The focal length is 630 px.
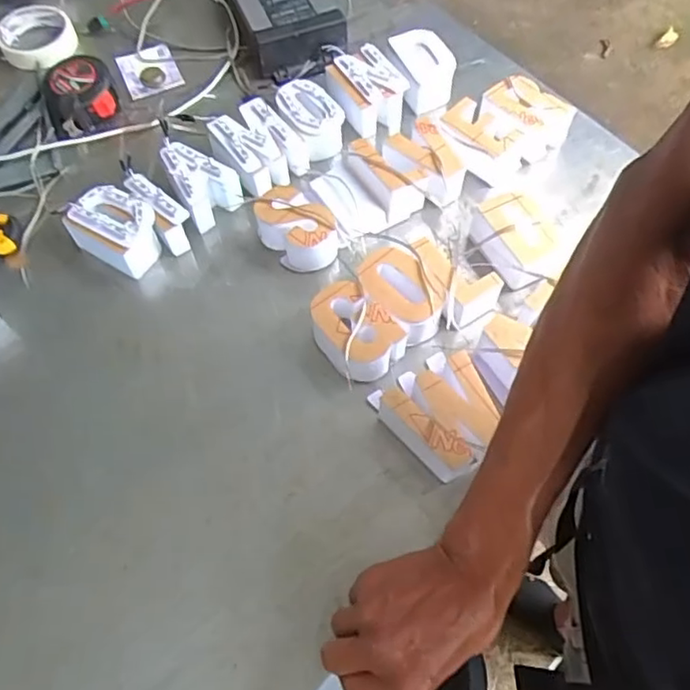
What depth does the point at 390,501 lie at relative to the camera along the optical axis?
0.530 meters

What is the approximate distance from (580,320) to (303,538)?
28.8cm

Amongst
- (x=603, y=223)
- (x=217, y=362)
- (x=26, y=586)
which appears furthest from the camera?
(x=217, y=362)

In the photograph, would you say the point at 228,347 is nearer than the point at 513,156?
Yes

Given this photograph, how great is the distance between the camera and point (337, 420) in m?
0.566

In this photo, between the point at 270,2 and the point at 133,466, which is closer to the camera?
the point at 133,466

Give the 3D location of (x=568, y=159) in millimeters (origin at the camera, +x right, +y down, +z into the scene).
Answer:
(254, -212, 716)

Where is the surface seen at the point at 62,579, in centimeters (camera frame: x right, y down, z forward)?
(-22.8, 18.9, 50.9)

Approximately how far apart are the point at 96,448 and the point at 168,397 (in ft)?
0.246

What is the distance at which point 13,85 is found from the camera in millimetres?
763

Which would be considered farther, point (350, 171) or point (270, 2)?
point (270, 2)

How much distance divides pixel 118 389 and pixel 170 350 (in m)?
0.059

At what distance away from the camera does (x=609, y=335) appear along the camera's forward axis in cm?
36.1

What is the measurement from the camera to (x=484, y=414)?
1.684ft

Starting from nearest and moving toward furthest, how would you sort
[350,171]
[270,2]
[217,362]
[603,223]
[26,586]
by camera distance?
[603,223]
[26,586]
[217,362]
[350,171]
[270,2]

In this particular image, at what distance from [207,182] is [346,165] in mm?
145

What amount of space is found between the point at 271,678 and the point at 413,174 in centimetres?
47.0

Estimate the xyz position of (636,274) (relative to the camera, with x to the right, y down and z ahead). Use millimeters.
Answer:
(162, -39, 350)

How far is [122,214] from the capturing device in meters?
0.618

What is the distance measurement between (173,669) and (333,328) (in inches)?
11.72

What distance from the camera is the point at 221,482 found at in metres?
0.538

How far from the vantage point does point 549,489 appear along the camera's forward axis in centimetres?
38.2

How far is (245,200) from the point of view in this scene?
0.632 metres
